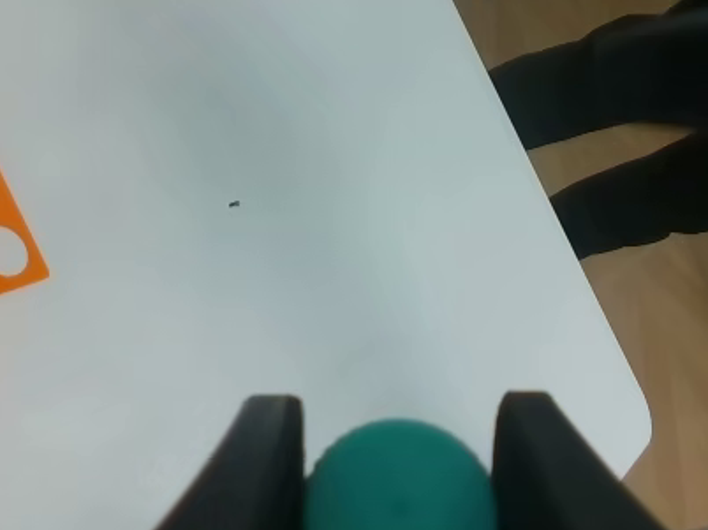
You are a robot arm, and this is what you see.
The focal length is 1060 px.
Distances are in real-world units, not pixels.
The direct distance between the point at [356, 460] and the point at [597, 523] works out to 3.0 centimeters.
The difference in camera distance, the point at [340, 400] minus the point at [11, 523], is 14.5 centimeters.
The real-world distance between the point at [354, 247] and the point at [557, 55] is approximately 104.1 centimeters.
The z-distance from the camera to the point at [356, 460] is 11.5 centimeters.
